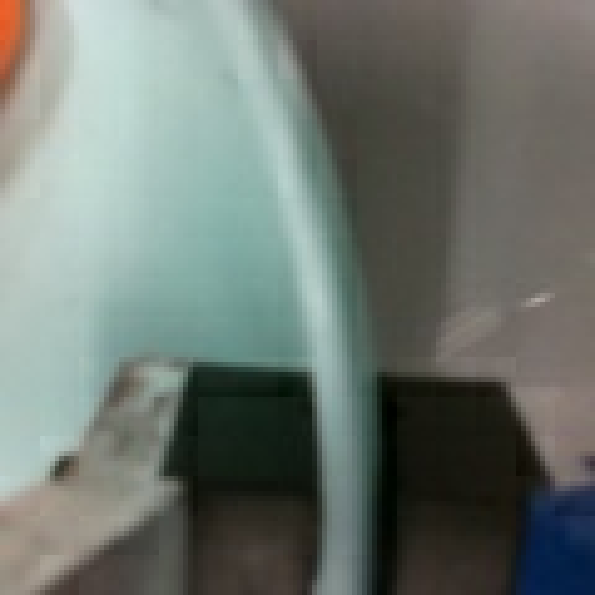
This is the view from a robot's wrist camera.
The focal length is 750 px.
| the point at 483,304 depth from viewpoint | 18.8 cm. |
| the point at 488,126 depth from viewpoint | 17.2 cm. |
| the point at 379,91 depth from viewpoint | 17.8 cm. |
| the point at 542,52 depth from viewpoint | 16.3 cm. |
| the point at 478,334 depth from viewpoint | 19.1 cm. |
